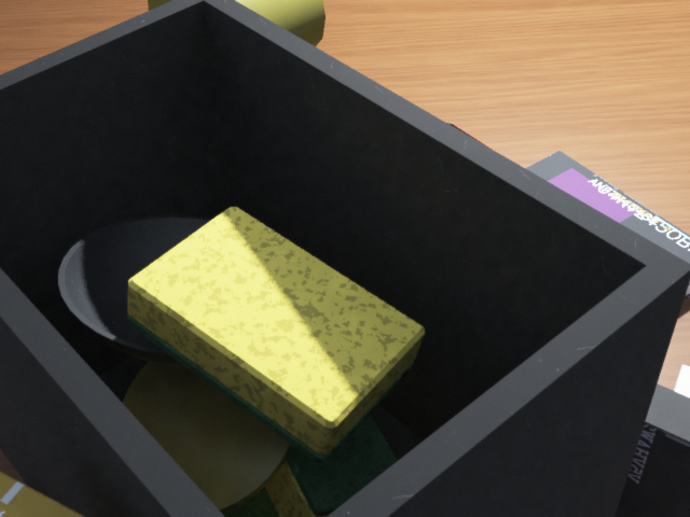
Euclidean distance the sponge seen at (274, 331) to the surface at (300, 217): 14.5 cm.
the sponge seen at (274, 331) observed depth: 40.5 cm.
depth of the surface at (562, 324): 40.6 cm.
